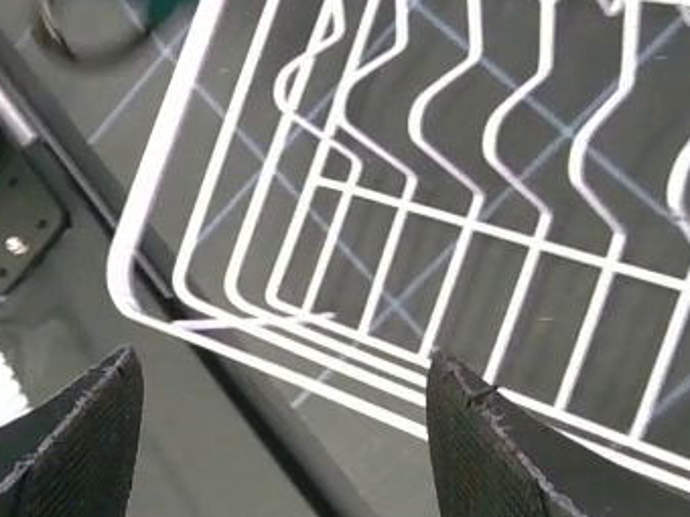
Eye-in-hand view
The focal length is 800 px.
Is the point at [51, 509] or the point at [412, 297] the nearer one?
Answer:
The nearer one is the point at [51, 509].
Would you say the point at [550, 209] sits under 59 cm away from the camera?
Answer:
Yes
How far away from the viewer does the point at [398, 228] sit?
Answer:
That's 37.7 cm.
What's the distance to the point at [611, 473] from the camera position?
Answer:
The point at [611, 473] sits about 9.2 cm away.
In this picture, how far from the camera is the point at [425, 167]?
Answer:
It's roughly 37.8 cm from the lens.
the camera and the point at [65, 108] more than 100 cm apart?
Answer:
No
need distance the point at [65, 108] to the point at [550, 209]
Answer:
Roughly 30.4 cm.
